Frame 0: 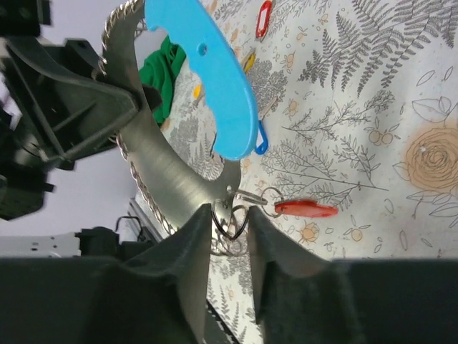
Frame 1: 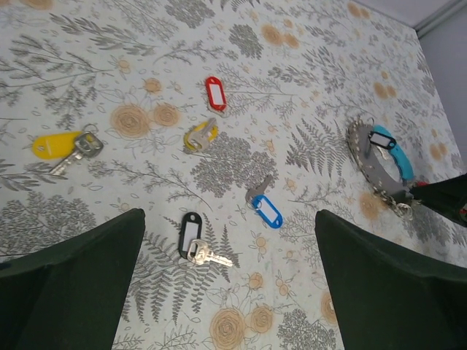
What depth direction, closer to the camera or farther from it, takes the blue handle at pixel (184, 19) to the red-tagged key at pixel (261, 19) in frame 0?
farther
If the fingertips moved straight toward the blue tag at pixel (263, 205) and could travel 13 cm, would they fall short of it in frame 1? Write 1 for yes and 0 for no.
1
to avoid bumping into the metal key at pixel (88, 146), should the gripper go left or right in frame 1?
right
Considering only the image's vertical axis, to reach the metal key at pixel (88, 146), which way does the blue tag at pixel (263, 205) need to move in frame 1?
up
